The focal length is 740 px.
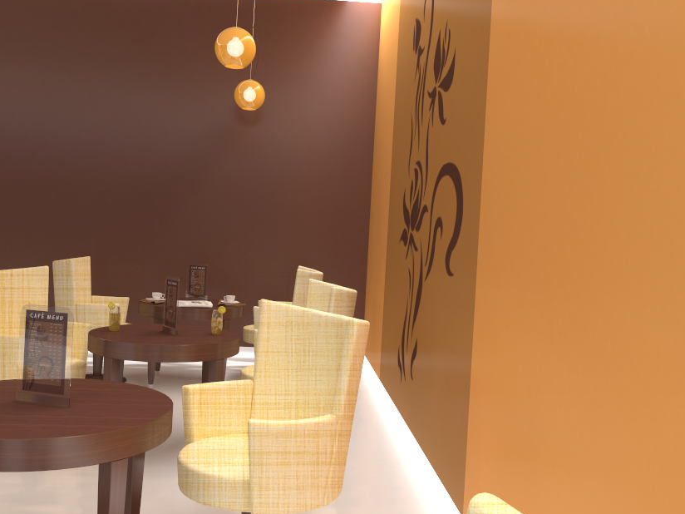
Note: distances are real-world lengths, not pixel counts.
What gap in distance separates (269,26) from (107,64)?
67.2 inches

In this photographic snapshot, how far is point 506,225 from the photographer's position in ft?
9.25

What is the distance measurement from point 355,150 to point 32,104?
10.8 feet

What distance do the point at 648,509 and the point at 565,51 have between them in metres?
1.35

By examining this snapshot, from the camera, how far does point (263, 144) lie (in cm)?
771

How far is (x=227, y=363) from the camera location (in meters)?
7.26

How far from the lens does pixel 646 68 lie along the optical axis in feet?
5.73

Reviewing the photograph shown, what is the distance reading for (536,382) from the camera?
240 cm

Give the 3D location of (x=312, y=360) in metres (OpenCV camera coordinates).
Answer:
(-0.13, 0.43, 3.06)

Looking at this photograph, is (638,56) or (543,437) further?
(543,437)

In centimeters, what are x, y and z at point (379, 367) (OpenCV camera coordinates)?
(32, 95, 639)

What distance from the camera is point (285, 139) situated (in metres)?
7.73

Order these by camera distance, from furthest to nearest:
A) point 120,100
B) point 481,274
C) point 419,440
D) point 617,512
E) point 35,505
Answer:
1. point 120,100
2. point 419,440
3. point 35,505
4. point 481,274
5. point 617,512

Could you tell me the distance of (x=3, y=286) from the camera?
4500 millimetres

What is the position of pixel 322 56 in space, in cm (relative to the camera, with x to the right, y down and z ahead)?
(-22, -212, 774)

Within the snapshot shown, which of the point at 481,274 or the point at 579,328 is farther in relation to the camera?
the point at 481,274

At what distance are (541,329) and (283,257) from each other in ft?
18.2

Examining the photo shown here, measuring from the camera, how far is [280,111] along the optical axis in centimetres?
772

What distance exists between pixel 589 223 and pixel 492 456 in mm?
1191

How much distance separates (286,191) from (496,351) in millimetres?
5135

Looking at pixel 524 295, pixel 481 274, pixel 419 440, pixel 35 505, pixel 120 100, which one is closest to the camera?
pixel 524 295

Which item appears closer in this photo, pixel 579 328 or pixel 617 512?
pixel 617 512

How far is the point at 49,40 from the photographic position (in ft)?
23.7
